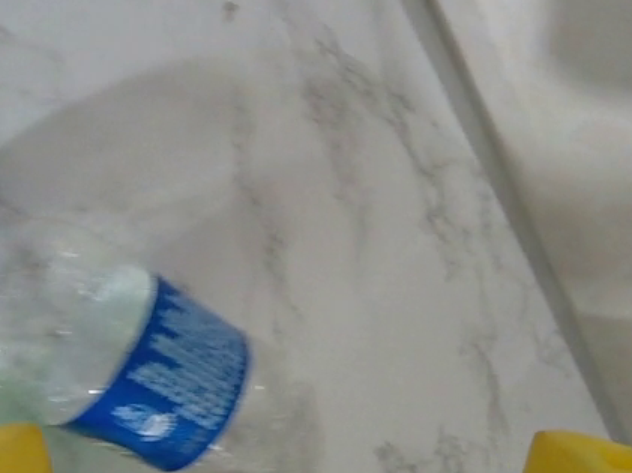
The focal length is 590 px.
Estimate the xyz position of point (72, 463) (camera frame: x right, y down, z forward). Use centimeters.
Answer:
(-8.9, 8.3, 20.6)

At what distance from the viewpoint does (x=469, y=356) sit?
36.6 cm

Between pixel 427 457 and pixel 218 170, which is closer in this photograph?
pixel 218 170

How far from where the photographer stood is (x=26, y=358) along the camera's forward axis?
0.194 meters

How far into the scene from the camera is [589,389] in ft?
1.579

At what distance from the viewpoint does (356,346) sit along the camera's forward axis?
0.300m

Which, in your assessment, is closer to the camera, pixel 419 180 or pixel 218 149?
pixel 218 149

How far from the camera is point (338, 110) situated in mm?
284

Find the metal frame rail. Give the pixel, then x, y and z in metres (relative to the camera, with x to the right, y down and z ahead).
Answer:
(515,201), at (0.132, -0.023, 0.401)

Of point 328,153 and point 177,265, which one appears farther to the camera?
point 328,153

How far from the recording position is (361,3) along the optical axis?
0.952 ft

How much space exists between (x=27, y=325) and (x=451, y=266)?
0.774 feet

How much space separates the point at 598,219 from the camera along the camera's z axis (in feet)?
1.298

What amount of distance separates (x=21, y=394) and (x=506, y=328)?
11.90 inches

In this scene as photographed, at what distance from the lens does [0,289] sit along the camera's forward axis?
0.188 metres

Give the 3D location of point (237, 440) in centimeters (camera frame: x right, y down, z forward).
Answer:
(-3.5, 9.0, 25.4)

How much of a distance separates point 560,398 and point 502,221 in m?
0.164

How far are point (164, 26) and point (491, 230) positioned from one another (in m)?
0.237
